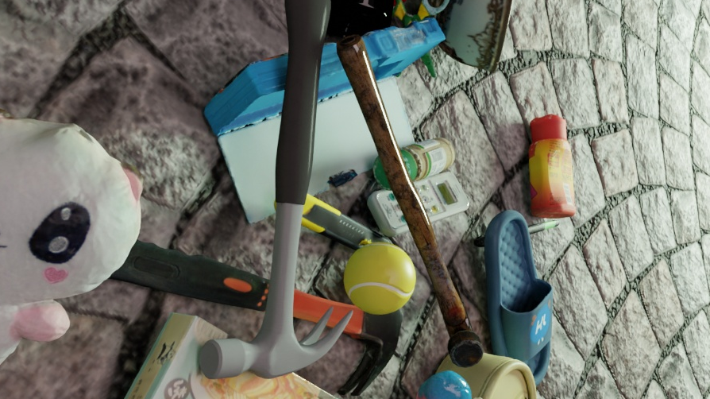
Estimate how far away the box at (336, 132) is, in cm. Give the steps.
Edges: (218, 143), (444, 38)
Physical size parallel to the image plane: about 23.7 cm
Size in pixels = sqrt((444 - 218)^2 + (143 - 38)^2) = 249 px
Focal length: about 730 px
Depth = focal length * physical size / size in pixels = 730 * 23.7 / 249 = 69.5 cm
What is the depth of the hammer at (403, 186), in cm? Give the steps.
Edges: (348, 35), (472, 366)
Physical size parallel to the image plane: about 33.1 cm
Size in pixels = sqrt((472 - 348)^2 + (366 - 35)^2) = 353 px
Depth = focal length * physical size / size in pixels = 730 * 33.1 / 353 = 68.5 cm
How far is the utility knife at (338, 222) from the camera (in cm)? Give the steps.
Edges: (306, 197), (387, 242)
Physical size parallel to the image plane: about 8.9 cm
Size in pixels = sqrt((387 - 306)^2 + (242 - 197)^2) = 93 px
Depth = focal length * physical size / size in pixels = 730 * 8.9 / 93 = 69.9 cm
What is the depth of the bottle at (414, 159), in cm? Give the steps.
Edges: (373, 175), (454, 149)
Physical size parallel to the image plane: about 9.0 cm
Size in pixels = sqrt((454 - 373)^2 + (175 - 149)^2) = 85 px
Depth = focal length * physical size / size in pixels = 730 * 9.0 / 85 = 77.3 cm
